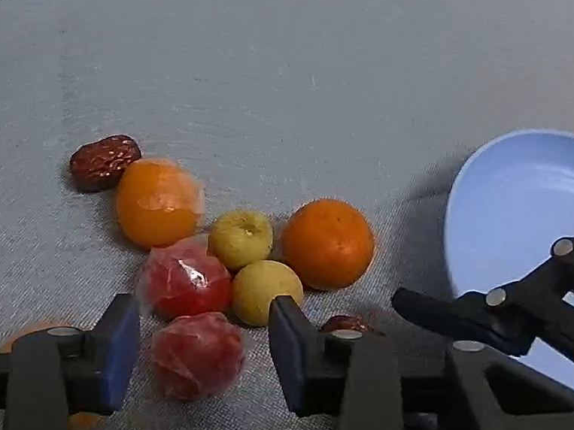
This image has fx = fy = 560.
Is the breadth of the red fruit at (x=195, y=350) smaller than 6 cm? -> yes
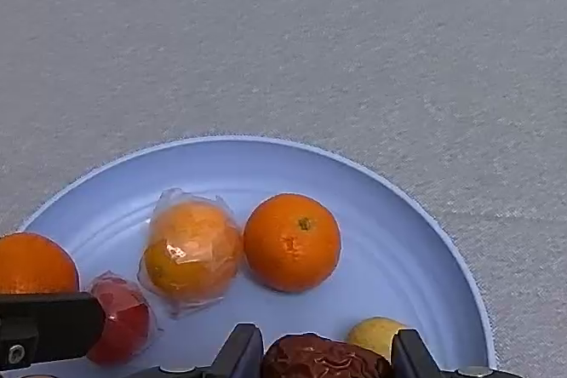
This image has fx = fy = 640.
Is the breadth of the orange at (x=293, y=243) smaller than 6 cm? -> yes
